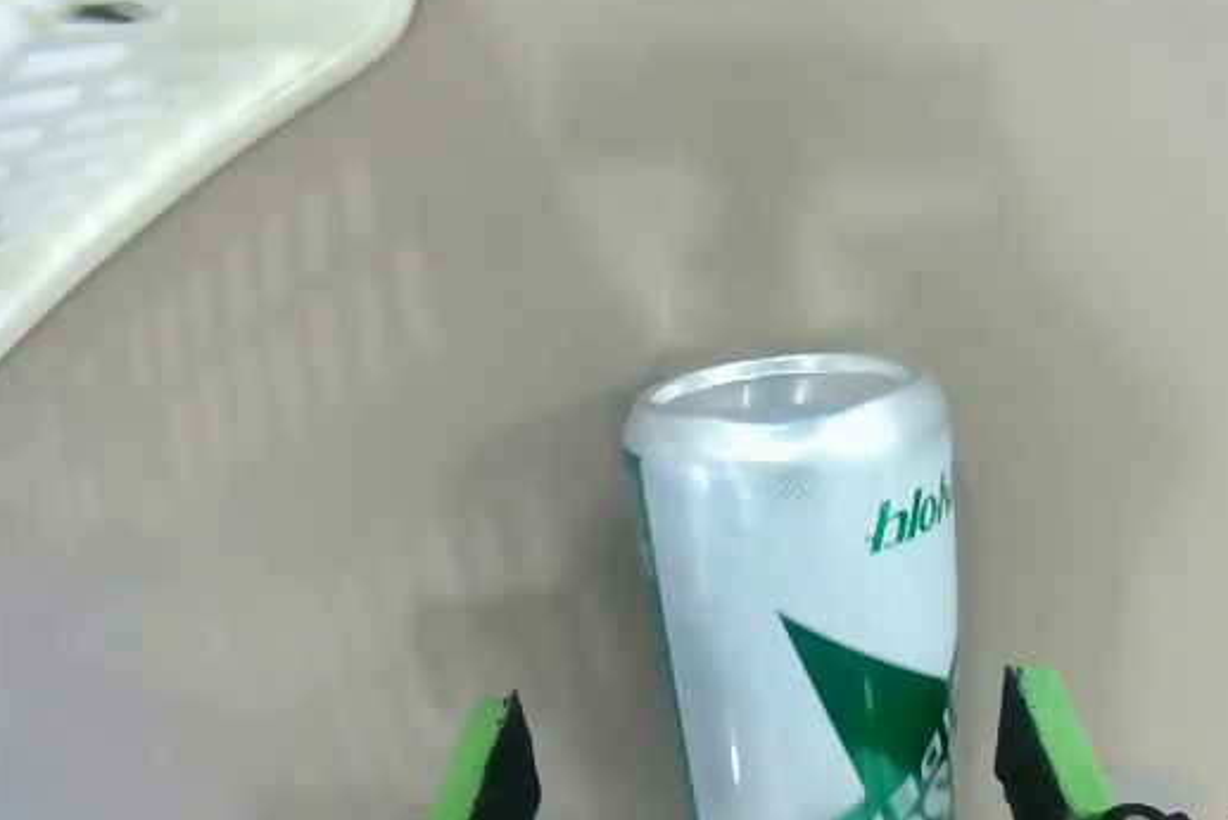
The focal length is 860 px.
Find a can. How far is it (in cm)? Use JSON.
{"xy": [794, 483], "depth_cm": 11.6}
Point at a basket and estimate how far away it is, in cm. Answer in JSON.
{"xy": [138, 32], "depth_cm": 8.5}
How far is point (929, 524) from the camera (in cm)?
12.3
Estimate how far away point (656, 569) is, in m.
0.13
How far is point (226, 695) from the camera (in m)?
0.19
